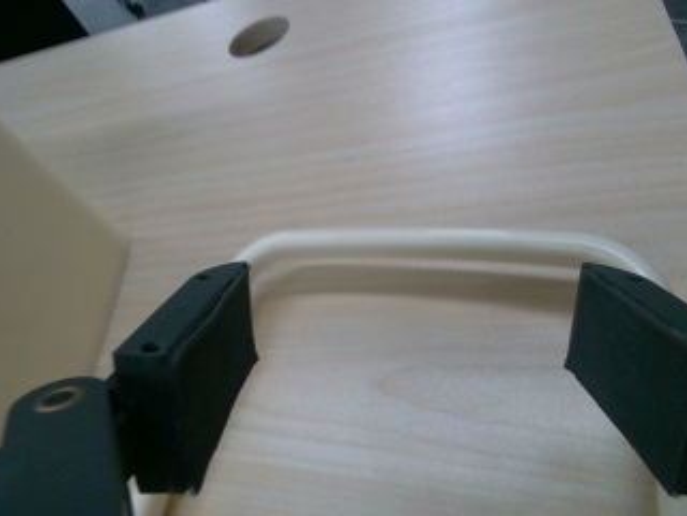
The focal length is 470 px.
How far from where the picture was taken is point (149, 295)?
0.235m

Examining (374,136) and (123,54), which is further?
(123,54)

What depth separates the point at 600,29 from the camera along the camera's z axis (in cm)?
22.9

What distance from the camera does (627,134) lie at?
0.187 metres

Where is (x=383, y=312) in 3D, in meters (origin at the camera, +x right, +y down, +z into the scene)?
(0.016, 0.021, 0.182)

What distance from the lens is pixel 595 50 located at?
0.726 ft

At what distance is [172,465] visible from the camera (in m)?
0.071

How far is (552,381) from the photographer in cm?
14.8

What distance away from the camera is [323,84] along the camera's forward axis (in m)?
0.284

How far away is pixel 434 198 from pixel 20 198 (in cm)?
17.0

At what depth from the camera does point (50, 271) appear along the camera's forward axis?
20.3 cm

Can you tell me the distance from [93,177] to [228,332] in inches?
10.94

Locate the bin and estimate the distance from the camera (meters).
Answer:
[1,312], 0.180 meters

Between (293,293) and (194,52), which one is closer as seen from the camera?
(293,293)

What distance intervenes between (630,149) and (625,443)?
0.383ft

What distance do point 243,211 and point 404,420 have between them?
0.138 m

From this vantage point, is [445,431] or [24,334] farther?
[24,334]

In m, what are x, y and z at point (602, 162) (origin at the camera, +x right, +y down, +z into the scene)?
(0.106, -0.039, 0.185)
